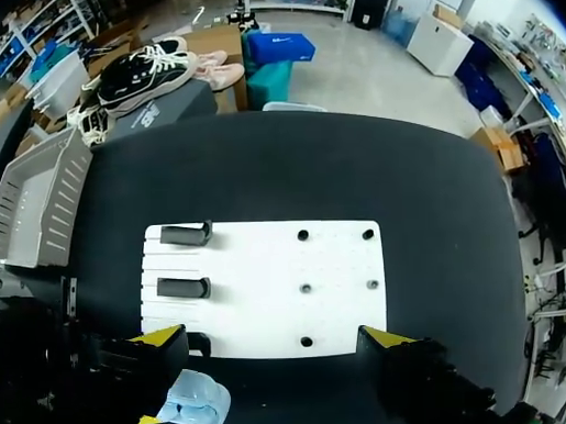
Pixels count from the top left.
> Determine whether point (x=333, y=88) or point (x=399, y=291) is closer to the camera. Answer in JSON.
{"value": "point (x=399, y=291)"}
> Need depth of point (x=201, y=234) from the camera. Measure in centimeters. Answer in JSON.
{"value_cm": 24.5}
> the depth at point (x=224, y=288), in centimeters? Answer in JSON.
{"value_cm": 24.3}
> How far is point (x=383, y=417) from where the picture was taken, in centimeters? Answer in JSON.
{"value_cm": 19.2}
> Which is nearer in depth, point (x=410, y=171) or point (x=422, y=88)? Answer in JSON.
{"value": "point (x=410, y=171)"}
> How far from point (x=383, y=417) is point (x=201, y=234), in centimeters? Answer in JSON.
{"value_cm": 33.5}
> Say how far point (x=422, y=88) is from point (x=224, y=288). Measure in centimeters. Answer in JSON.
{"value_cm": 226.1}
